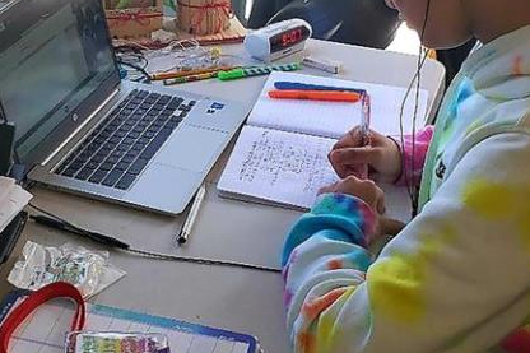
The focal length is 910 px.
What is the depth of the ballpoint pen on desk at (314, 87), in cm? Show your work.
Edge pixels: (273, 85), (364, 90)
Actual size ~ 14.9 cm
Apparent size = sqrt((364 - 273)**2 + (90 - 85)**2) = 91 px
Distance = focal length * actual size / apparent size = 910 * 14.9 / 91 = 149.0 cm
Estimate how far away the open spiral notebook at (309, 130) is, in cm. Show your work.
Edge pixels: (254, 104), (426, 125)
Actual size ~ 25.4 cm
Apparent size = sqrt((426 - 254)**2 + (125 - 104)**2) = 173 px
Distance = focal length * actual size / apparent size = 910 * 25.4 / 173 = 133.6 cm
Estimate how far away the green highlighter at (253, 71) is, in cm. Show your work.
Edge pixels: (215, 77), (298, 64)
Actual size ~ 14.3 cm
Apparent size = sqrt((298 - 215)**2 + (77 - 64)**2) = 84 px
Distance = focal length * actual size / apparent size = 910 * 14.3 / 84 = 154.9 cm
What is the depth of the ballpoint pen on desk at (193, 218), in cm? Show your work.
Edge pixels: (204, 184), (180, 244)
Actual size ~ 8.1 cm
Apparent size = sqrt((204 - 180)**2 + (244 - 184)**2) = 65 px
Distance = focal length * actual size / apparent size = 910 * 8.1 / 65 = 113.4 cm
